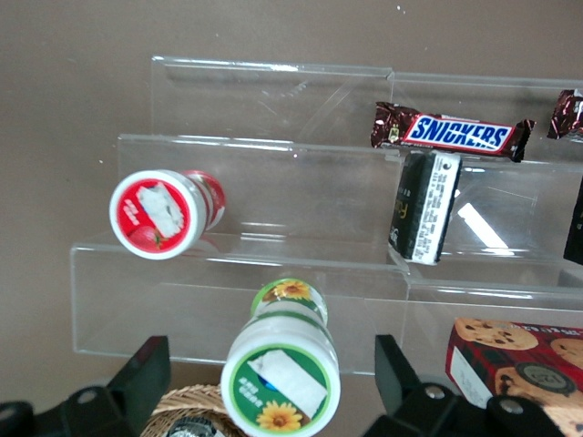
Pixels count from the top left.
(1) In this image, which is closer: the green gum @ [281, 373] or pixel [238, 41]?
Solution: green gum @ [281, 373]
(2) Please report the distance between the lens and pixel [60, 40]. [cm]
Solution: 36.0
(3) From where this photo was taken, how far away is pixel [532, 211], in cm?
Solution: 36.3
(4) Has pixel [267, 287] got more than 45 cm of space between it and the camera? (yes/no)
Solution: no
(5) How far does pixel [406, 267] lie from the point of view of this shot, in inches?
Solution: 9.6
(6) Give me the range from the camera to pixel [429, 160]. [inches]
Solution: 9.0
